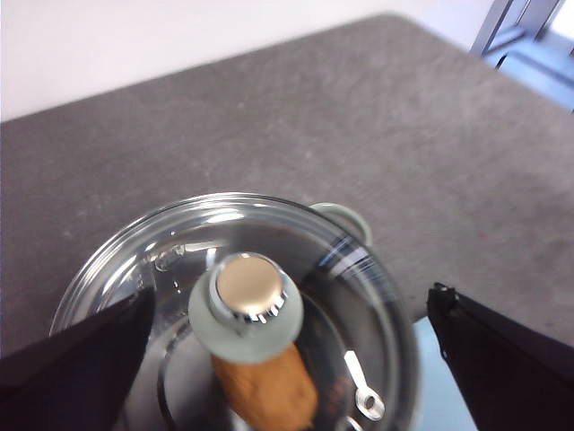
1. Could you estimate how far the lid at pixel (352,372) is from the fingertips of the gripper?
0.221 meters.
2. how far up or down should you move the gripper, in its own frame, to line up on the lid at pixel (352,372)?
Down by 0.159 meters.
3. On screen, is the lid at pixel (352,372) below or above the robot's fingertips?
Below.
